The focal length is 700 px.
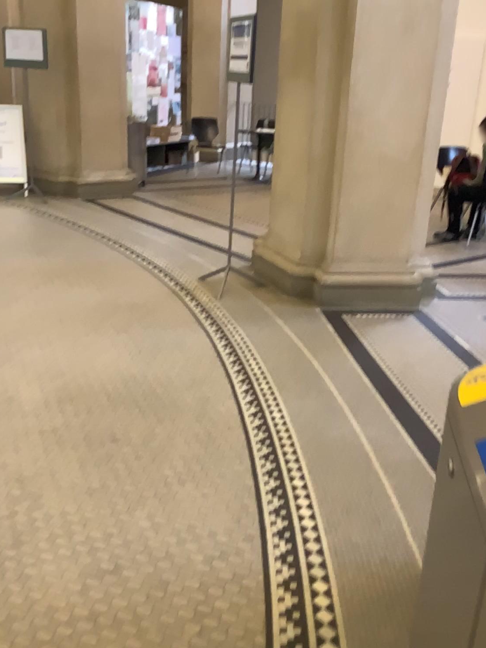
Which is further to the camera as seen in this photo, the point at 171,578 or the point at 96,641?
the point at 171,578

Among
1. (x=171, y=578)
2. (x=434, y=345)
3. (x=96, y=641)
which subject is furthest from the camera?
(x=434, y=345)

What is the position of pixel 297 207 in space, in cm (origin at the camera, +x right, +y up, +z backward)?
(38, 82, -490)

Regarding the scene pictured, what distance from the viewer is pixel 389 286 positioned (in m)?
4.80

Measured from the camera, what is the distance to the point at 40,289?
476 centimetres

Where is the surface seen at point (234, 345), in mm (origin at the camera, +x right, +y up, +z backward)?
(-49, -122, -3987)

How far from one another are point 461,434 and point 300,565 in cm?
131

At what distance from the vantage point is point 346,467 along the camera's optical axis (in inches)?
111

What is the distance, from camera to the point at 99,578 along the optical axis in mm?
2135

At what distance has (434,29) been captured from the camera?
426 cm

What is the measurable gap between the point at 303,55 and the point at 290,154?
0.65 metres

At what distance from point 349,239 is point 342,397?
160 centimetres

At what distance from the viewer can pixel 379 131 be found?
14.7ft

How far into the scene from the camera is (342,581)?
84.9 inches

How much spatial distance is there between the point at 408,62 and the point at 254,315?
6.10 feet

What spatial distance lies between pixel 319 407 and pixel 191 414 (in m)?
0.61

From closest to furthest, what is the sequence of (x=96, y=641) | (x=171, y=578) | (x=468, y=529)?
(x=468, y=529) < (x=96, y=641) < (x=171, y=578)

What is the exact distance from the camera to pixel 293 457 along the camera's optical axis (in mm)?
2865

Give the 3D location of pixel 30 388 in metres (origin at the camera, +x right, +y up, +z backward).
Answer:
(-1.03, -0.31, -3.36)

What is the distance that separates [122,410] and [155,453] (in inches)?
16.1

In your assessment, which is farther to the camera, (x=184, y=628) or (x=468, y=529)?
(x=184, y=628)

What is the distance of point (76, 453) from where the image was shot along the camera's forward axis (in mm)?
2810
